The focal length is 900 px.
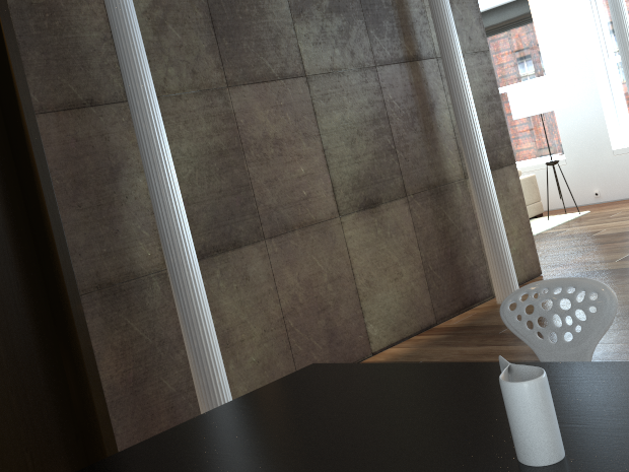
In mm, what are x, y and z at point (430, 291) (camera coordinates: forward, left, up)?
(6858, -875, -419)

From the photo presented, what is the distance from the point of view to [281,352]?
577cm

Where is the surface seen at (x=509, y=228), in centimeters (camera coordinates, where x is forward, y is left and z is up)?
(767, -165, 6)

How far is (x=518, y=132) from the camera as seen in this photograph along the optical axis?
1318 centimetres

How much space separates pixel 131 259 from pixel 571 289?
141 inches

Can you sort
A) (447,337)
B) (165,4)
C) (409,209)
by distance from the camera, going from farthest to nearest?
1. (409,209)
2. (447,337)
3. (165,4)

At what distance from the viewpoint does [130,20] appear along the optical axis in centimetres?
488

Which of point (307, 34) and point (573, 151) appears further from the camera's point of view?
point (573, 151)

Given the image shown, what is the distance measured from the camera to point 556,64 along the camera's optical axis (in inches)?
478

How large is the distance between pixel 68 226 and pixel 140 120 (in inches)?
27.5

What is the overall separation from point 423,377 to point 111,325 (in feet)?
9.01

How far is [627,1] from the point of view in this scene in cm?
1167

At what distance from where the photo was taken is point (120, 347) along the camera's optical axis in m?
4.97

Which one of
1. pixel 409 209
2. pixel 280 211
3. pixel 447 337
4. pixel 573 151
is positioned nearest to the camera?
pixel 280 211

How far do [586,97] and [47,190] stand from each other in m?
8.94

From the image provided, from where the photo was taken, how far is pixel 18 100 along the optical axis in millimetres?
4709

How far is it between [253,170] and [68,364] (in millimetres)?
1697

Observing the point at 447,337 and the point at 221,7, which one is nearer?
the point at 221,7

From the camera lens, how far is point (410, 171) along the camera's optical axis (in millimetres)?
6854

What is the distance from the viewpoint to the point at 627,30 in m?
8.97

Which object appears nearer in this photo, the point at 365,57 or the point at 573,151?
the point at 365,57

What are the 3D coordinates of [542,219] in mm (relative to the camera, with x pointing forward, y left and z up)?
(11737, -2942, 215)

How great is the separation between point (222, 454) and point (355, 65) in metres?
4.65
